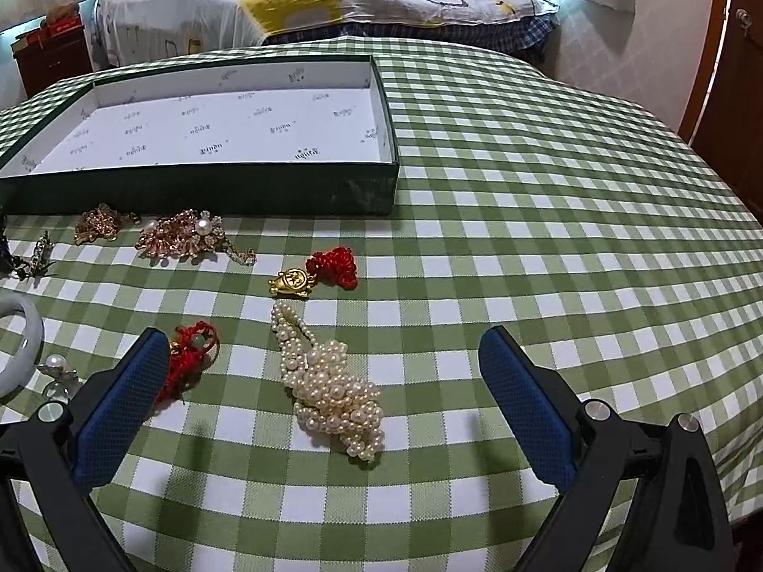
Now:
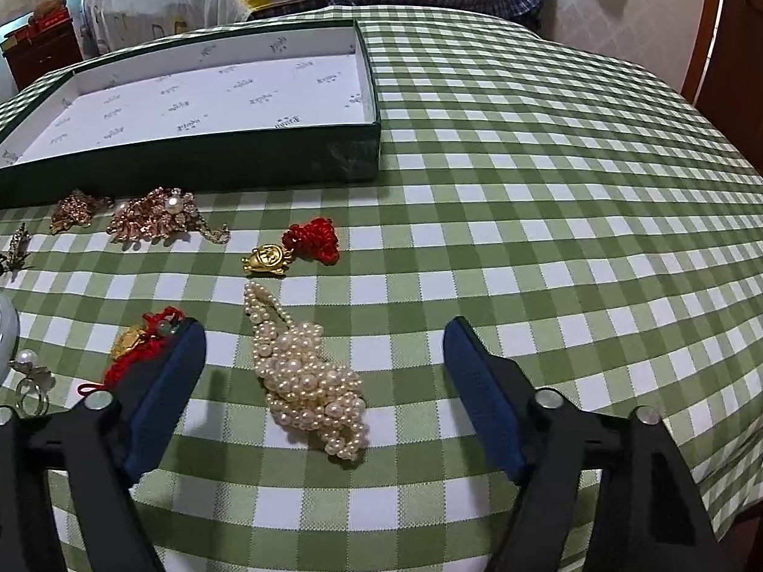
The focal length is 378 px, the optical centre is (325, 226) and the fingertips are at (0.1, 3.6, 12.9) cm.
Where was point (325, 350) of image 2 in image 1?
[347, 365]
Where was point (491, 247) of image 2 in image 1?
[492, 279]
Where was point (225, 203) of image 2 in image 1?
[249, 228]
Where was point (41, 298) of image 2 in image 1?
[66, 305]
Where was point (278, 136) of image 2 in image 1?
[301, 169]
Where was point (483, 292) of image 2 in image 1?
[484, 319]
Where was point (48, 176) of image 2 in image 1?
[72, 188]
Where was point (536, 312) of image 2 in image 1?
[531, 338]
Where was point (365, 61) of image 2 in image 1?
[381, 98]
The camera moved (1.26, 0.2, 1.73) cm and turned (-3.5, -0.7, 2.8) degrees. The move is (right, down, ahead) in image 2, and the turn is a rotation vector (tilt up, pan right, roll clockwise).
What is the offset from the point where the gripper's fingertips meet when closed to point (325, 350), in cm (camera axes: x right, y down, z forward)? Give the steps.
In image 1: (347, 365)
Lens distortion: small
Corrected for the turn = (347, 365) rotated by (3.5, 0.7, -2.8) degrees = (357, 338)
Parallax in x = 357 - 325 = 32 px
Pixels from centre = 357 - 325 = 32 px
Depth = (focal length * move right - pixels from centre * move ahead) / parallax = (378 * 1.26 - 32 * 1.73) / 32 = (476.28 - 55.36) / 32 = 420.92 / 32 = 13.2 cm
Right of the camera: about 0.0 cm
Down from the camera: about 4.5 cm
From the fingertips = (right, down, depth) - fingertips = (0.0, 4.5, 13.2) - (0.1, 3.6, 12.9) = (-0.1, 0.9, 0.3) cm
Between the fingers? yes
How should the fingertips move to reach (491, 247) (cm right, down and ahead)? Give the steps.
In image 1: (492, 279)
Lens distortion: small
Corrected for the turn = (492, 279) rotated by (3.5, 0.7, -2.8) degrees = (498, 248)
Parallax in x = 498 - 491 = 7 px, too small to triangulate
Depth by eye: about 16.1 cm
Right of the camera: about 7.6 cm
Down from the camera: about 1.0 cm
From the fingertips = (right, down, depth) - fingertips = (7.6, 1.0, 16.1) - (0.1, 3.6, 12.9) = (7.5, -2.6, 3.2) cm
Between the fingers? no
